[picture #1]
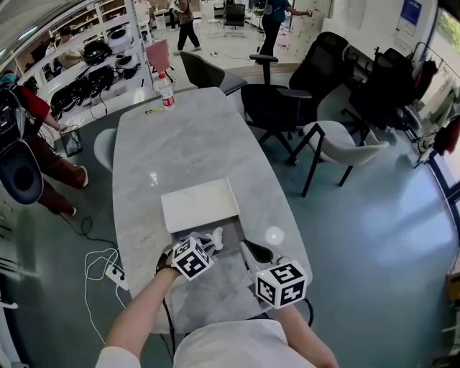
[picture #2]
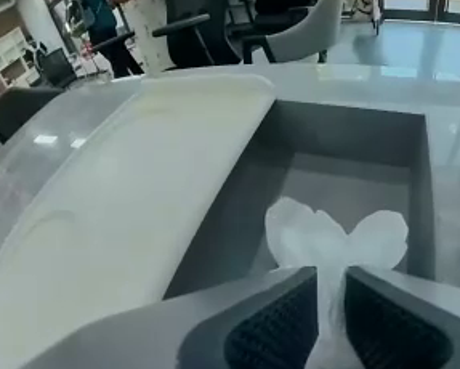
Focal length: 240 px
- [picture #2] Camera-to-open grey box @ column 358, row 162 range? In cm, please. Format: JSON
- {"result_cm": 17.4}
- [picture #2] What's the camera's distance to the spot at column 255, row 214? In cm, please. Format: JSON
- {"result_cm": 18.3}
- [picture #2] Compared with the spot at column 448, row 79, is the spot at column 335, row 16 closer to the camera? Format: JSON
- {"result": false}
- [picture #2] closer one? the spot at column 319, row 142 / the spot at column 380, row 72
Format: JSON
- {"result": "spot at column 319, row 142"}
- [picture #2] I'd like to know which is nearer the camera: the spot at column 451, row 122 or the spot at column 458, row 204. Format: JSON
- {"result": "spot at column 458, row 204"}
